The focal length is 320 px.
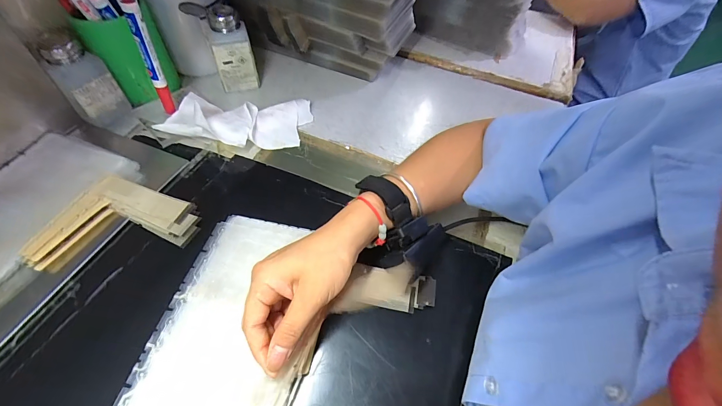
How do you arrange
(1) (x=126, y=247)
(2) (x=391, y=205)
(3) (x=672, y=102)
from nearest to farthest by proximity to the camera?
1. (3) (x=672, y=102)
2. (2) (x=391, y=205)
3. (1) (x=126, y=247)

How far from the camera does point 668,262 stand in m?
0.148

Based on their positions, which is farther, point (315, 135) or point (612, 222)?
point (315, 135)

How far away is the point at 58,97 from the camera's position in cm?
39.8

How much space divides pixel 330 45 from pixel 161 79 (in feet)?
0.774

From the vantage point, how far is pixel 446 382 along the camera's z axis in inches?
11.03

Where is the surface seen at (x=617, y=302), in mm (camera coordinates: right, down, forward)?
(148, 57, 187)

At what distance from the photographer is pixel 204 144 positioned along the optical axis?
42.9 centimetres

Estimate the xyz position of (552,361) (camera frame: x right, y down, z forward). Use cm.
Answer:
(12.5, 10.4, 21.1)

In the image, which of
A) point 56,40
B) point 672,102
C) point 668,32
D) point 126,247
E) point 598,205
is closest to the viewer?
point 672,102

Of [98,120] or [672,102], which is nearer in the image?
[672,102]

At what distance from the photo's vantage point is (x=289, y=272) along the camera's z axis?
9.72 inches

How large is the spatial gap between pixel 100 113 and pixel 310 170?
0.282 meters

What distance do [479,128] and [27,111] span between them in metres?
0.522

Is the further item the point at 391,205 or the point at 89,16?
the point at 89,16

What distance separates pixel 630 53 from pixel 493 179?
810 millimetres

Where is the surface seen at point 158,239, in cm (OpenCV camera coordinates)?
(-21.5, 3.9, 34.4)

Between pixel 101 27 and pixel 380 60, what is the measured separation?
353 millimetres

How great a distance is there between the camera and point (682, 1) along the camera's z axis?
26.01 inches

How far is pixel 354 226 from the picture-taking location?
271mm

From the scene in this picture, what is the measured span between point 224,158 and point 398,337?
30.4 centimetres

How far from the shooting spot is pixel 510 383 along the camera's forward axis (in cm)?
22.3

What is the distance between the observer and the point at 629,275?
0.609 feet
